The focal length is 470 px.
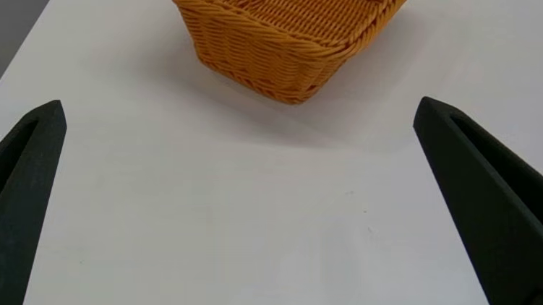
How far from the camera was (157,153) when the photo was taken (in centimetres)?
37.7

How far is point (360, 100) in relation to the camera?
467 millimetres

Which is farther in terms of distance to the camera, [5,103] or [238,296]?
[5,103]

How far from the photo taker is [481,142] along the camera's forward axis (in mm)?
107

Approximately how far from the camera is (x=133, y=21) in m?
0.506

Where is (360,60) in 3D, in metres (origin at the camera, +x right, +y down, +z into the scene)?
(0.094, -0.100, 0.516)

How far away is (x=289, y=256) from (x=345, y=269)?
0.129ft

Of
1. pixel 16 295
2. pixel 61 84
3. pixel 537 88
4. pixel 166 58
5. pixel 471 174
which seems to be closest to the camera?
pixel 16 295

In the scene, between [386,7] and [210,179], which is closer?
[210,179]

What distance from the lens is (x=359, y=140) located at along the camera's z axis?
0.426 metres

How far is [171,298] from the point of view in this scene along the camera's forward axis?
0.967 feet

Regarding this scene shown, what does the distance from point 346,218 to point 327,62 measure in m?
0.120

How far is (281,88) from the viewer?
0.424 metres

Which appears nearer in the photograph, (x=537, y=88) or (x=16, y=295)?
(x=16, y=295)

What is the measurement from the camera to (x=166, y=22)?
51.6 centimetres

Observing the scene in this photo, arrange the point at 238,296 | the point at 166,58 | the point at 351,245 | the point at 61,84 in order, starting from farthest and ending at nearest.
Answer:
the point at 166,58, the point at 61,84, the point at 351,245, the point at 238,296

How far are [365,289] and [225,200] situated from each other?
116 millimetres

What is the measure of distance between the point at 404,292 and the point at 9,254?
0.293 m

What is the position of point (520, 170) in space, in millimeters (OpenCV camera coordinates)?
(48, 3, 98)

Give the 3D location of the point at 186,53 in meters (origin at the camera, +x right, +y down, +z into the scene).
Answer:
(-0.090, -0.104, 0.479)

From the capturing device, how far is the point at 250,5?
0.547 meters

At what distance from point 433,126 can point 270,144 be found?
0.944 ft

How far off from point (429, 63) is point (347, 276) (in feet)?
0.974
